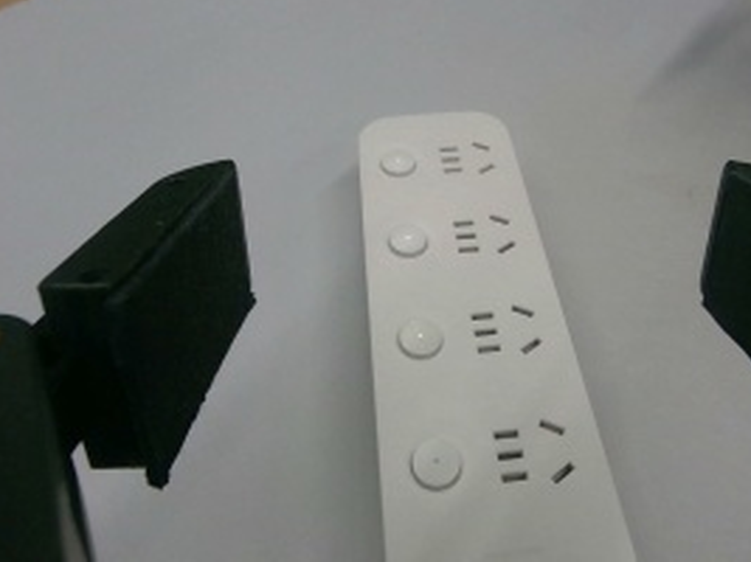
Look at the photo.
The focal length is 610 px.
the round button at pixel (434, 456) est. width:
0.6 in
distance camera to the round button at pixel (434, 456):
7.1 in
